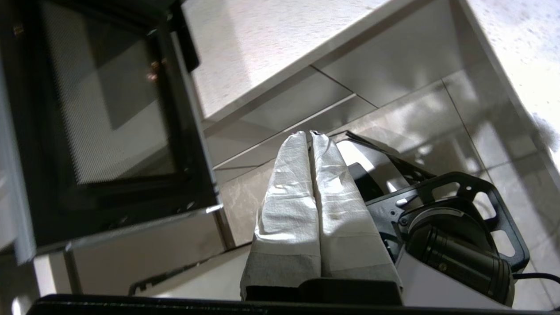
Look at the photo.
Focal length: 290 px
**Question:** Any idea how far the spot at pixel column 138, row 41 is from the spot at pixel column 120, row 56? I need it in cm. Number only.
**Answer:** 5.9

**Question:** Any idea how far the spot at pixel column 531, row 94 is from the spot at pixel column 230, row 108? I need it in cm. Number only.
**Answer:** 42.2

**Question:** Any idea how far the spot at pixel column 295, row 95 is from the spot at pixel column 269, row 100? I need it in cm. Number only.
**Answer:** 5.9

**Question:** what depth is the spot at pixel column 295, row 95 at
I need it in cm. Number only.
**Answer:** 57.2

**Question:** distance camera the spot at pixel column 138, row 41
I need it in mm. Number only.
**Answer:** 491

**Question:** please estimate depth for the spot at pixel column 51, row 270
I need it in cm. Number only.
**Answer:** 84.6

